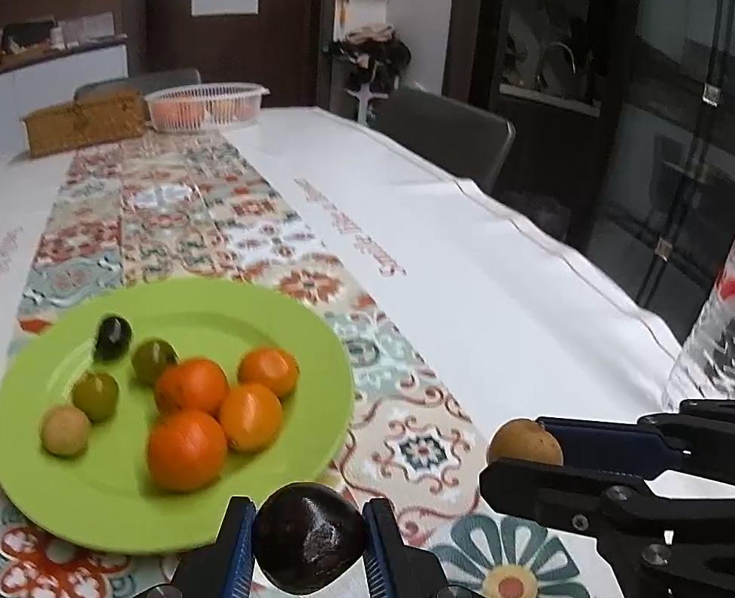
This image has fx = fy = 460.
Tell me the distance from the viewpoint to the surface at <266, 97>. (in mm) 2277 mm.
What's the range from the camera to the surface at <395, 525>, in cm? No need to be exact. 10 cm.
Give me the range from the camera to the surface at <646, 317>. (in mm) 427 mm.
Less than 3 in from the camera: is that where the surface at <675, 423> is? No.
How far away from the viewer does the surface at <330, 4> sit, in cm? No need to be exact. 200 cm.
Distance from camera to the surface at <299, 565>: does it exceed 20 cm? No.
